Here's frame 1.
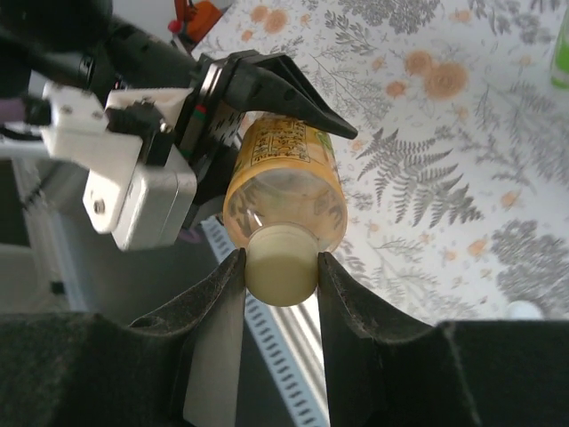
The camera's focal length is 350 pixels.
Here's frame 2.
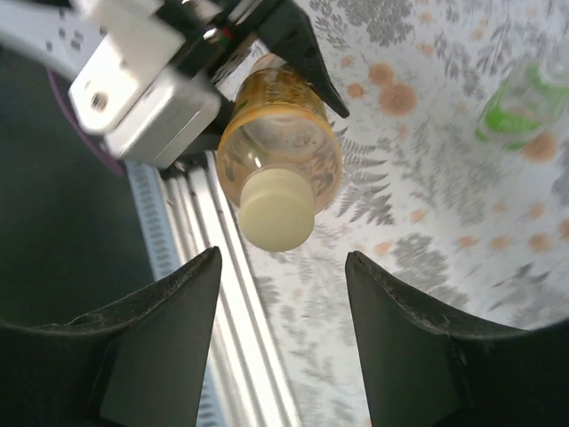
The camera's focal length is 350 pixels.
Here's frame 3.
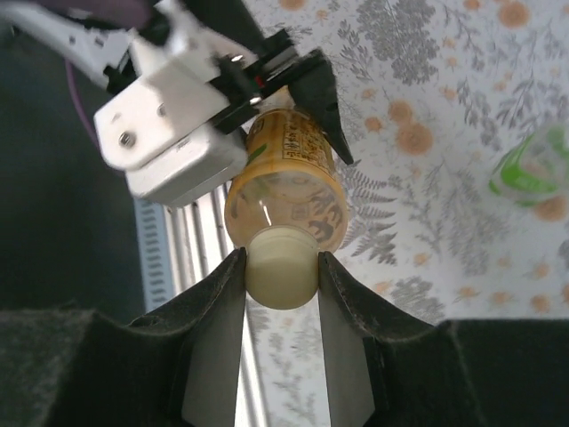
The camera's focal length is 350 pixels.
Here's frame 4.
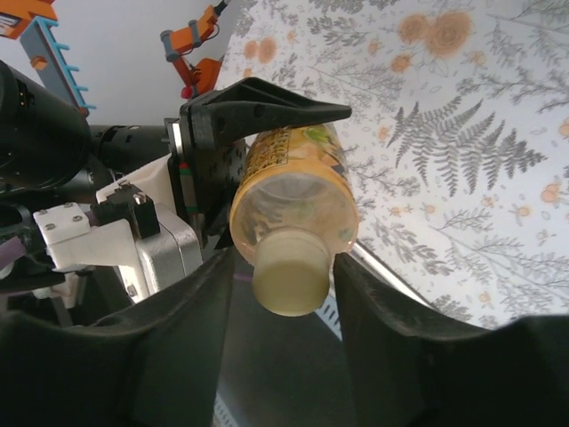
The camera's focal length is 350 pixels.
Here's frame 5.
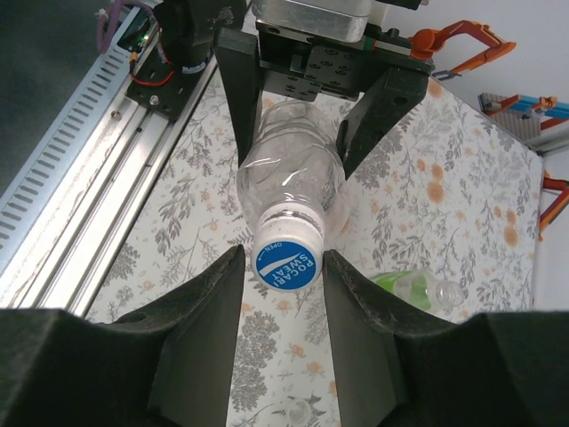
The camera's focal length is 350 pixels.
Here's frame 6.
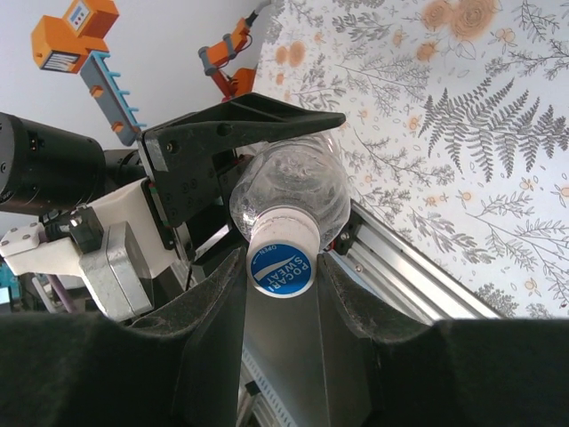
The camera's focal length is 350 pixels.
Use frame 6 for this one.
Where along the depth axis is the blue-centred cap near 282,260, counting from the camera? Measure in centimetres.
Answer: 14.0 cm.
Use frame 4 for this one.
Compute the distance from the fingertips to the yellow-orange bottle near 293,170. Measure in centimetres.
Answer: 3.7 cm.
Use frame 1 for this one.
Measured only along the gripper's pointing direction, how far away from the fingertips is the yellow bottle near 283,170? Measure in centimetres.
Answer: 3.6 cm.
